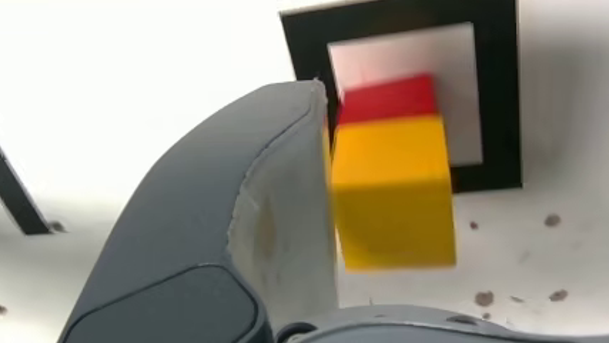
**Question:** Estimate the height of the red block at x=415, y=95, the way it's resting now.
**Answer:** About 3.0 cm.

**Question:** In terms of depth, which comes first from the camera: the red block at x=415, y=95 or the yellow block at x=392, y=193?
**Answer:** The yellow block.

